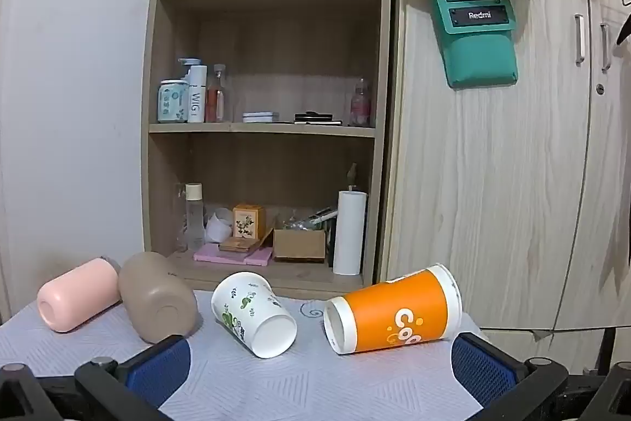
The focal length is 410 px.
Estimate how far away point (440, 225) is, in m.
0.71
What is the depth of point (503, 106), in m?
0.64
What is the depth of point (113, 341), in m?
0.39
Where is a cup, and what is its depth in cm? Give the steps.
Pixel: (247, 307)
Edges: (222, 281), (290, 346)
Apparent span = √((290 - 222)² + (346 - 281)²) = 94 px
True span ≈ 10.0 cm
Distance = focal length × true span / apparent span = 410 × 10.0 / 94 = 43.6 cm
